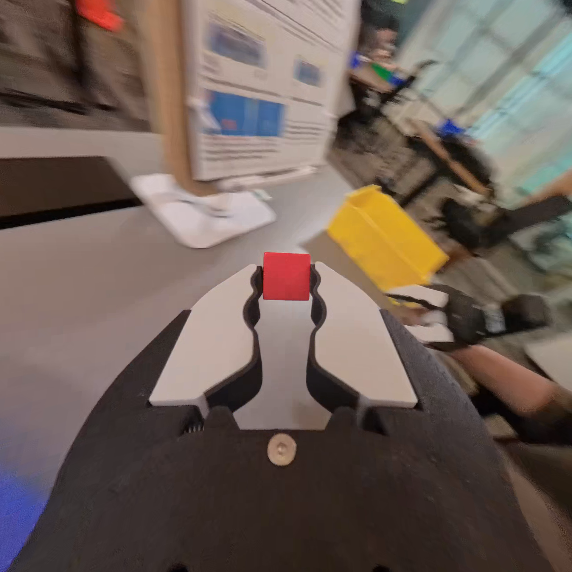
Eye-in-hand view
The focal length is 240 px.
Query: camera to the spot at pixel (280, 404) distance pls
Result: ~32.5 cm
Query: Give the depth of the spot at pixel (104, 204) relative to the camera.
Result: ~35.5 cm
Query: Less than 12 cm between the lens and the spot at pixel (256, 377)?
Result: yes
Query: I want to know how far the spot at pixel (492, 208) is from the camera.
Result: ~433.0 cm
